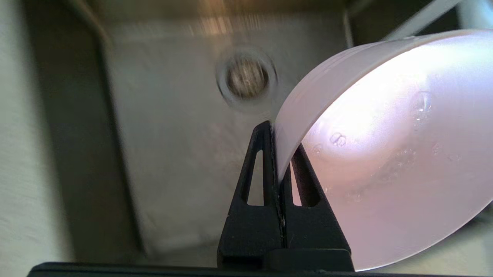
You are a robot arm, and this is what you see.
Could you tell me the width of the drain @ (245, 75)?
approximately 11.7 centimeters
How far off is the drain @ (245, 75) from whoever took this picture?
approximately 47.7 centimeters
